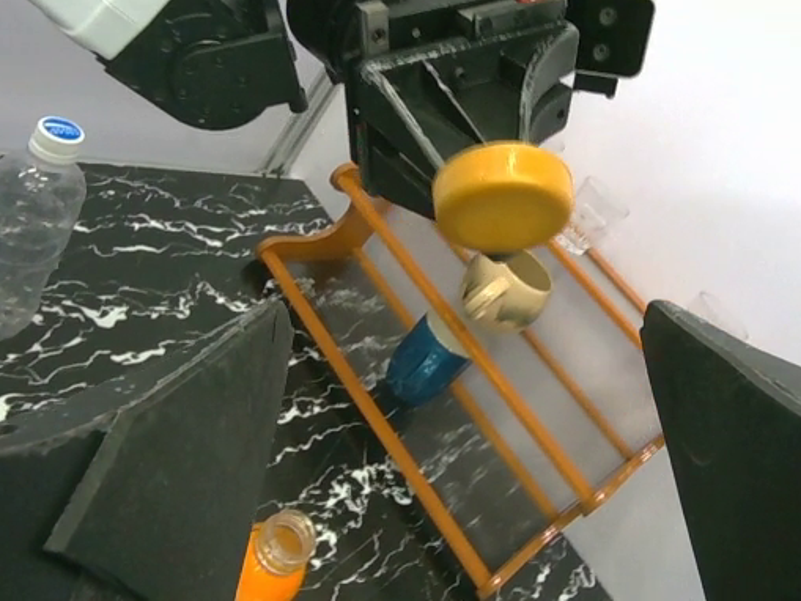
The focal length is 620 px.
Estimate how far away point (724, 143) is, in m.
0.678
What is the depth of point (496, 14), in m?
0.244
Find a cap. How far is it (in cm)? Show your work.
Location: (55, 143)
Edge pixels: (49, 161), (64, 118)
Apparent span = sqrt((64 - 49)^2 + (161 - 118)^2) = 46 px
True span ≈ 3.4 cm
Distance = focal length * true span / apparent span = 620 * 3.4 / 46 = 45.8 cm
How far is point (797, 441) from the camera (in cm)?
7.8
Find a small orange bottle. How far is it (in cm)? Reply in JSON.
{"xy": [282, 542], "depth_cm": 42.9}
